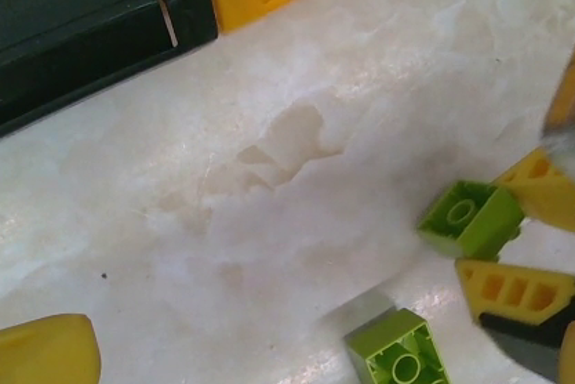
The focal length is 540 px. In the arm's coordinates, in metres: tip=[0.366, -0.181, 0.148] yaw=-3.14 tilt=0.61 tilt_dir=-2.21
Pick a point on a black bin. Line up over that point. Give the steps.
Black bin: at (32, 20)
Where the gripper would land: (200, 240)
Offset right in the picture ≈ -0.061 m
Offset up in the picture ≈ 0.080 m
Picture right, in the arm's axes = (cos(yaw), sin(yaw)) = (cos(-3.14), sin(-3.14)) = (-1.000, -0.002)
Picture up, in the arm's axes = (-sin(yaw), cos(yaw)) = (0.002, -1.000)
Move = offset right × picture right + offset up × picture up = -0.061 × (-1.000, -0.002) + 0.080 × (0.002, -1.000) = (0.061, -0.080) m
New position = tip + move = (0.366, -0.181) + (0.061, -0.080) = (0.427, -0.261) m
Distance to move = √(0.061² + (-0.080)²) = 0.101 m
Lined up already (within 0.02 m)? 0.101 ≥ 0.02, so no
